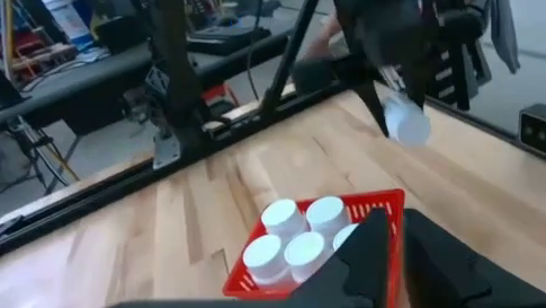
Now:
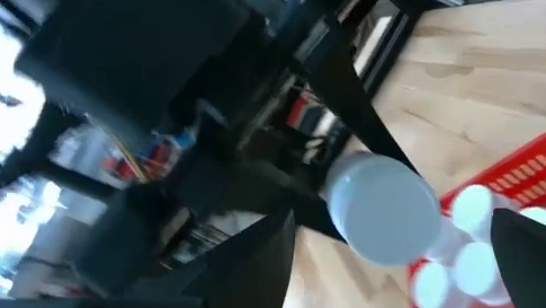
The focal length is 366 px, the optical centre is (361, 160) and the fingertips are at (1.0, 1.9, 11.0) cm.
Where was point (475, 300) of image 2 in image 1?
[289, 272]
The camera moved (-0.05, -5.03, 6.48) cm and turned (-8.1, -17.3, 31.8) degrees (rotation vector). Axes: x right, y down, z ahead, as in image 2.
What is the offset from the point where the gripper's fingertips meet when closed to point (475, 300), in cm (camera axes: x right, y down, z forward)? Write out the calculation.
In image 1: (289, 272)
Lens distortion: small
Corrected for the turn = (289, 272) rotated by (8.1, 17.3, -31.8) degrees = (450, 211)
Shift in y = 211 - 300 = -89 px
Pixels from centre = 211 - 160 = 51 px
Depth = (focal length * move down - pixels from centre * move ahead) / shift = (366 * (-5.03) - 51 * 6.48) / (-89) = (-1840.98 - 330.48) / (-89) = -2171.46 / (-89) = 24.4 cm
Right of the camera = (x - centre x) * depth / focal length = (475 - 361) * 24.4 / 366 = 7.6 cm
Down from the camera = (y - centre y) * depth / focal length = (300 - 160) * 24.4 / 366 = 9.3 cm
From the fingertips = (right, down, depth) - fingertips = (7.6, 9.3, 24.4) - (1.0, 1.9, 11.0) = (6.6, 7.4, 13.4) cm
Would the fingertips close on that exact spot? no
